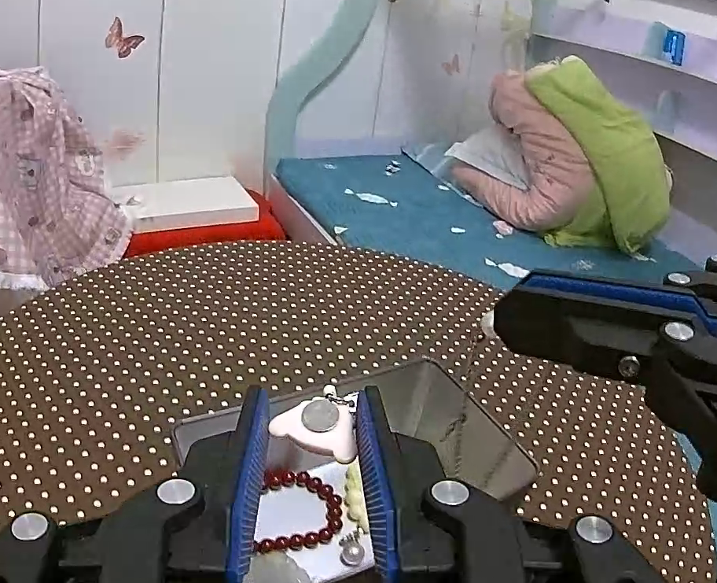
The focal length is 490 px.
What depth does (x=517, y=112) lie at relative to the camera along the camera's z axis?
4.515 ft

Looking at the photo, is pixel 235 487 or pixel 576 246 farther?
pixel 576 246

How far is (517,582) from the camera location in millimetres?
60

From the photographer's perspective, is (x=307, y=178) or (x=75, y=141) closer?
(x=75, y=141)

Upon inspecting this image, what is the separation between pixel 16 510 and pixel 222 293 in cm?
25.6

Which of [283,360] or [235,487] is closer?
[235,487]

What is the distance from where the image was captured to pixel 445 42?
1.66 m

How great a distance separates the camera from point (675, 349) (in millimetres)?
84

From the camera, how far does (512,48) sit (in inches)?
70.64

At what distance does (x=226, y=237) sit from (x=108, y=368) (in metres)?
1.08

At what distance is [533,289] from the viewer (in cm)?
11.8

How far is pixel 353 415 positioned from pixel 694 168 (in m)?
1.71

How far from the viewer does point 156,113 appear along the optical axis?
4.497ft

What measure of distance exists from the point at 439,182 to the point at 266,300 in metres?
1.33

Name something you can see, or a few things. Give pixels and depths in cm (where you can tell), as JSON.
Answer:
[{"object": "dark red bead bracelet", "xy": [303, 513]}, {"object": "white bear-shaped pendant", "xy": [315, 426], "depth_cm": 12.3}, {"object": "round table", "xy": [75, 371], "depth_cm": 29.5}, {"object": "open metal box", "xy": [476, 426], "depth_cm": 23.4}]

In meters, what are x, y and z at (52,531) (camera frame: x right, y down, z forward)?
(-0.050, 0.041, 0.062)

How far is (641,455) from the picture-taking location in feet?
0.97

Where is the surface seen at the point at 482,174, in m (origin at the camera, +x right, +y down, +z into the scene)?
(0.403, -0.372, 1.488)
